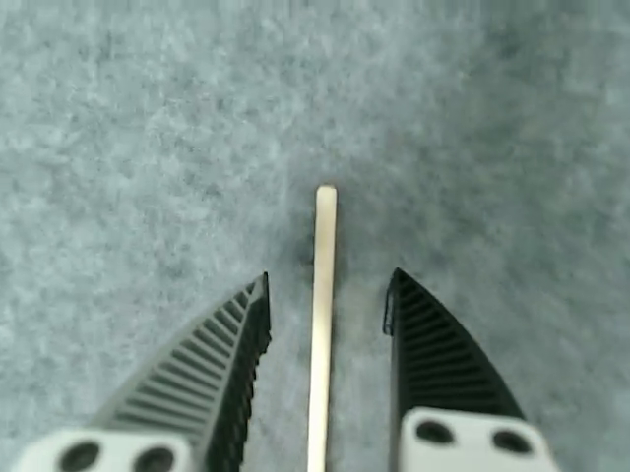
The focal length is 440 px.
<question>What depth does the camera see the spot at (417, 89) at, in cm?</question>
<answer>12.9</answer>
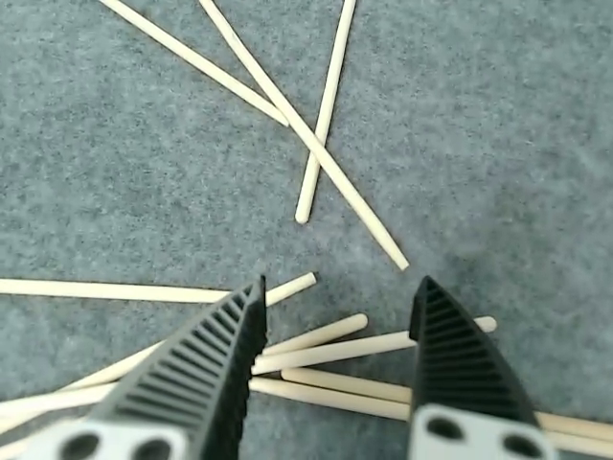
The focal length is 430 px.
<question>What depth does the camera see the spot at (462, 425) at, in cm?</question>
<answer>7.4</answer>
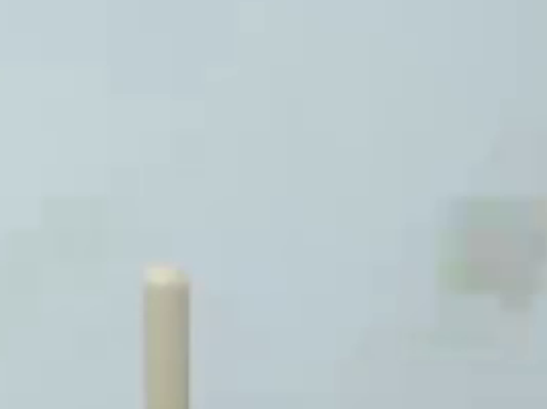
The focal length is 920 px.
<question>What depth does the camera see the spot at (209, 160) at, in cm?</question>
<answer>44.0</answer>
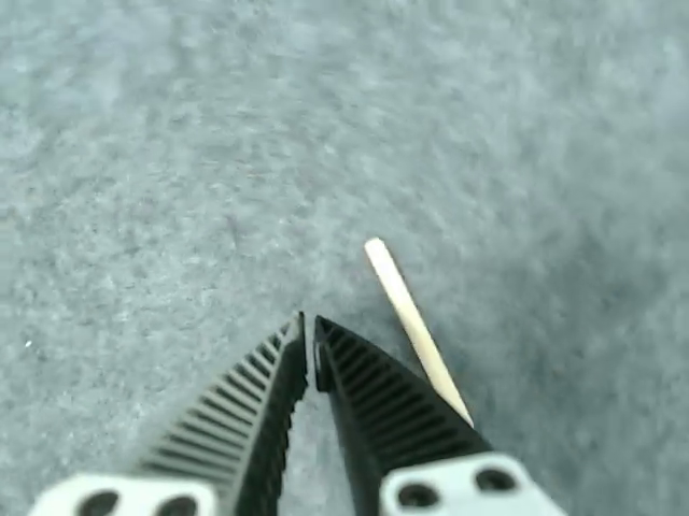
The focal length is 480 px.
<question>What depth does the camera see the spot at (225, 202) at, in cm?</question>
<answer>14.6</answer>
